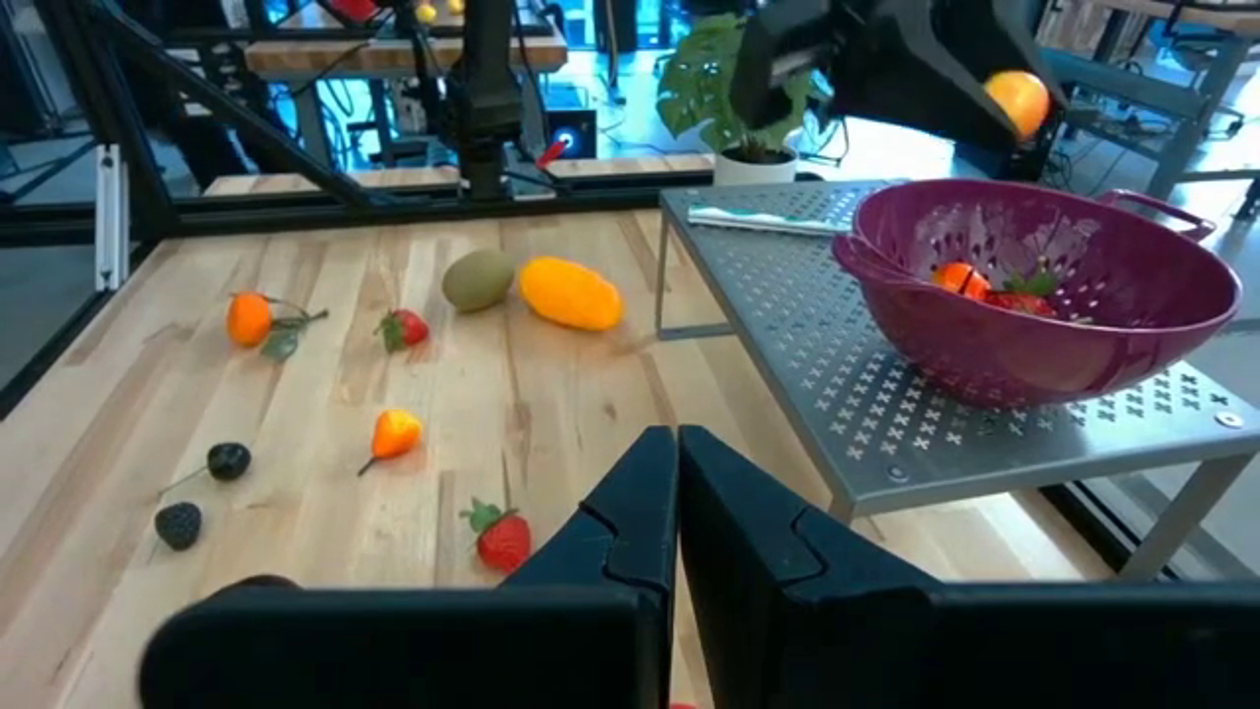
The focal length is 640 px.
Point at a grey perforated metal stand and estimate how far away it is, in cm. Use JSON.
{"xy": [912, 450], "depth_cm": 27.4}
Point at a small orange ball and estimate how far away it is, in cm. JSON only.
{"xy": [1016, 89], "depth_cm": 26.9}
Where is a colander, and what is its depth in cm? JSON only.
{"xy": [1148, 286], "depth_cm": 29.2}
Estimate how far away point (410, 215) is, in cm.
75.6
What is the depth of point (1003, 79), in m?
0.27
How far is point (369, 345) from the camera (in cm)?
55.8
